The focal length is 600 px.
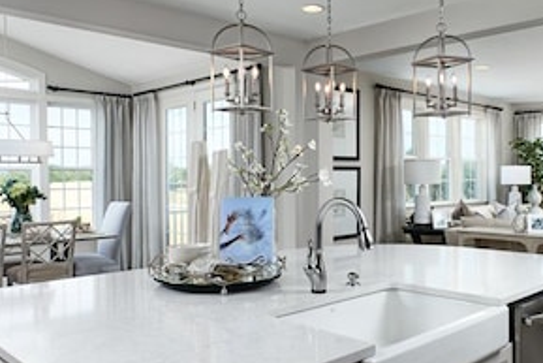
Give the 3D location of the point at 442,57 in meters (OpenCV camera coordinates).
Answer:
(0.76, -0.54, 2.72)

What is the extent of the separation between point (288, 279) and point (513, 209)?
6.07m

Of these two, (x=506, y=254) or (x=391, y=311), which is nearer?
(x=391, y=311)

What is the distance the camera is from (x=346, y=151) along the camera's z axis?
704 cm

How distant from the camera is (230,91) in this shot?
8.70 ft

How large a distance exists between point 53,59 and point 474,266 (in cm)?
639

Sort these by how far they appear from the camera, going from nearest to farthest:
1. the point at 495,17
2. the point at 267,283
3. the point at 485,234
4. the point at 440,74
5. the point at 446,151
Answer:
the point at 267,283, the point at 440,74, the point at 495,17, the point at 485,234, the point at 446,151

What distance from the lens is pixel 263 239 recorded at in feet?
7.99

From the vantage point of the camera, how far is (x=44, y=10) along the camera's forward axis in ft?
13.2

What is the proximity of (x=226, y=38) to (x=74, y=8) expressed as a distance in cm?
140

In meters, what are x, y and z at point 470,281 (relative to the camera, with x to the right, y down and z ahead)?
(0.79, 0.40, 2.35)

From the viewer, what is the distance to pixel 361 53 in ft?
17.3

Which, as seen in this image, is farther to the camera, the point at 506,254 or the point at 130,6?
the point at 130,6

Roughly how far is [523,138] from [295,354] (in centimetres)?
985

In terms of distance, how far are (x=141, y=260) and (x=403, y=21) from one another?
4.63 metres

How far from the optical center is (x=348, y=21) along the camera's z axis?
5.00 m

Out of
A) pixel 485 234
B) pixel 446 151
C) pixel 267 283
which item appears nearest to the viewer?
pixel 267 283

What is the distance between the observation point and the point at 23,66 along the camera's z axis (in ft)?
24.2

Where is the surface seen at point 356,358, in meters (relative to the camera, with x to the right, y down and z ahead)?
(0.20, 0.43, 1.41)

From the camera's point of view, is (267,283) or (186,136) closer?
(267,283)

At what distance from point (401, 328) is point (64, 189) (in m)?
6.26

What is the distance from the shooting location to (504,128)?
10.1 metres

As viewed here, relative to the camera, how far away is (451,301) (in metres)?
2.20
